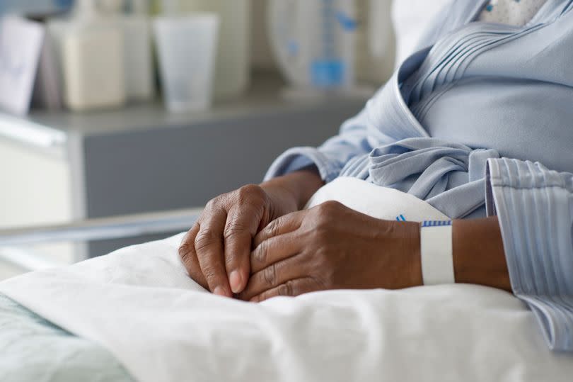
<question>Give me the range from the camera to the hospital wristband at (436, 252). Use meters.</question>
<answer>The estimated depth of the hospital wristband at (436, 252) from the camera is 1.079 meters.</answer>
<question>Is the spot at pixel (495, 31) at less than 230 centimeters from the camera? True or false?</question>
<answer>true</answer>
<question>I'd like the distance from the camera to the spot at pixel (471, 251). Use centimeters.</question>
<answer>Along the camera's viewing axis, the spot at pixel (471, 251) is 107.2 centimeters out.</answer>
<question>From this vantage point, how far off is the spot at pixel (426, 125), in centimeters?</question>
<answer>The z-distance from the camera to the spot at pixel (426, 125) is 126.8 centimeters.</answer>
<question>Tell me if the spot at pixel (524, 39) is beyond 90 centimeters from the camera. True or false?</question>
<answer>true</answer>
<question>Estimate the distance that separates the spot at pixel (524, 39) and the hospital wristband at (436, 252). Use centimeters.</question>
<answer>The direct distance between the spot at pixel (524, 39) and the hospital wristband at (436, 252) works out to 26.4 centimeters.</answer>
